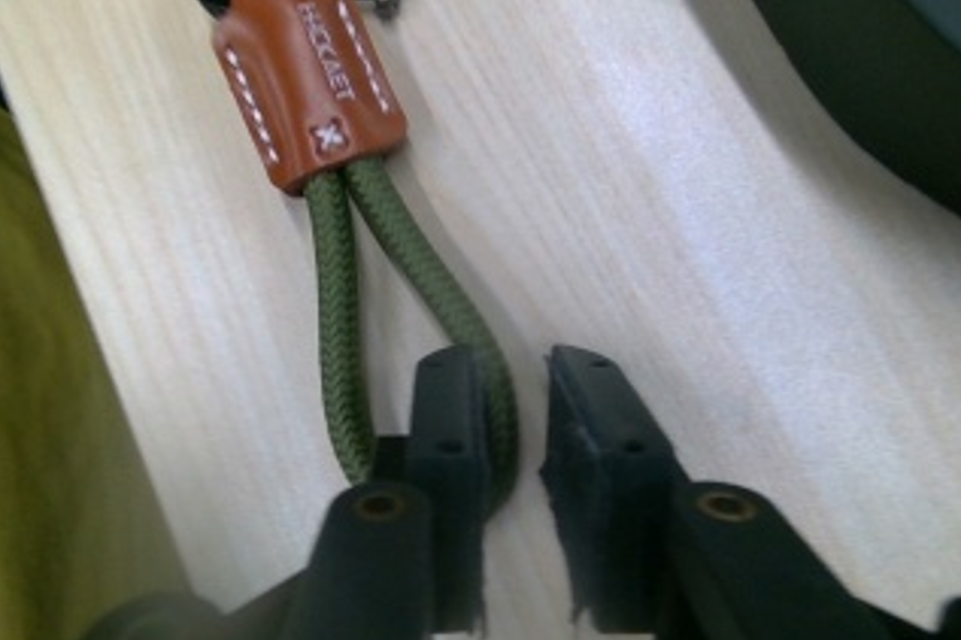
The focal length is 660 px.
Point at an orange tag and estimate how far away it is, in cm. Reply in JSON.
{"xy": [319, 104], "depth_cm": 11.4}
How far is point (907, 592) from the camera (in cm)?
10.3
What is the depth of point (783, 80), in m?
0.107
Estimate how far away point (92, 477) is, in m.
0.185
